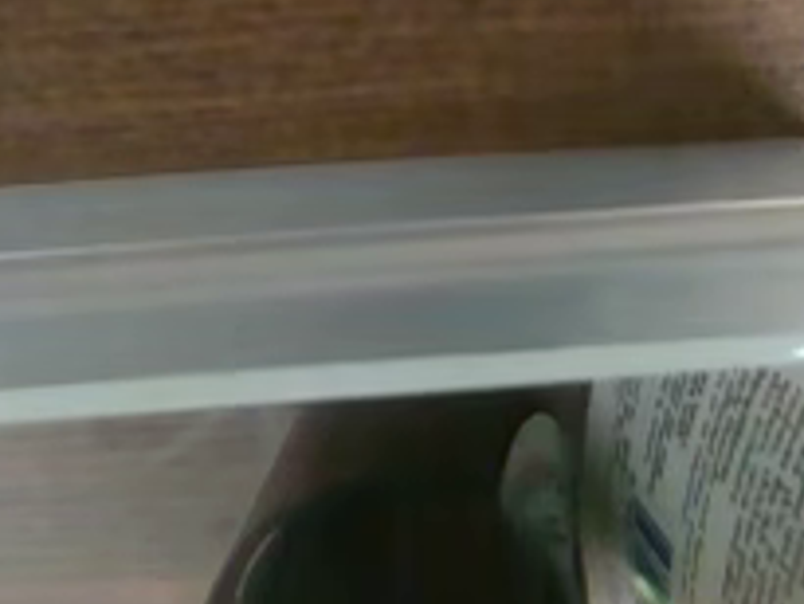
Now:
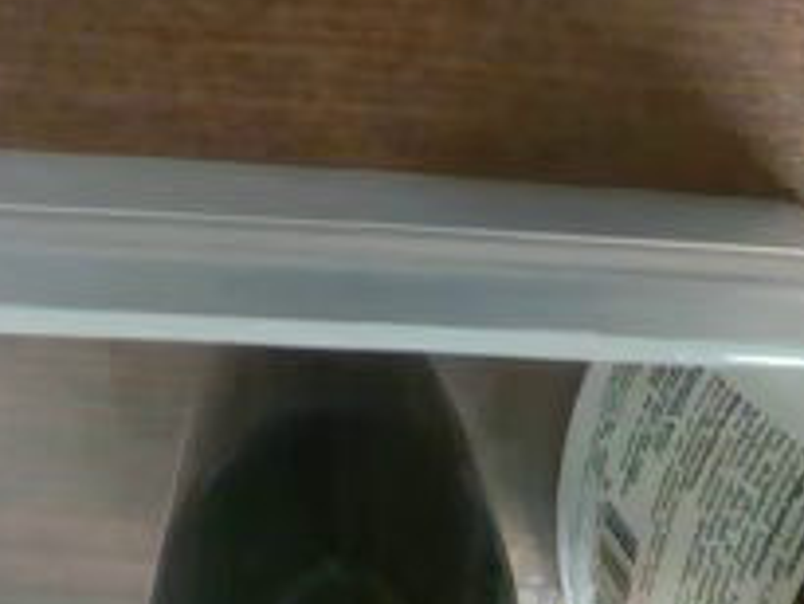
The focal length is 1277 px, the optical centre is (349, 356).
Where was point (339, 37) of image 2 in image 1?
[273, 17]
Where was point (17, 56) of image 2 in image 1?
out of view
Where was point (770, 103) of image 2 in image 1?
[773, 27]
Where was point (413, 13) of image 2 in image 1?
out of view
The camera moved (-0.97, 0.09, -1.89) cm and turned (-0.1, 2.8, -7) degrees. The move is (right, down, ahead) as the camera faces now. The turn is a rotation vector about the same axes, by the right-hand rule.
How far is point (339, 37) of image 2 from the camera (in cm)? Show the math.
Same point in image 1: (273, 17)
Lens distortion: small
Without the rotation = (273, 17) rotated by (0.1, -2.8, 7) degrees = (253, 3)
Parallax in x = 253 - 339 = -86 px
Pixels from centre = 253 - 349 = -96 px
Depth = (focal length * move right - pixels from centre * move ahead) / parallax = (1277 * (-0.97) - (-96) * (-1.89)) / (-86) = (-1238.69 - 181.44) / (-86) = -1420.13 / (-86) = 16.5 cm
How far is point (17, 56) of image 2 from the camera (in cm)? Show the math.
Same point in image 1: out of view, so can't triangulate
Depth ~ 16.2 cm
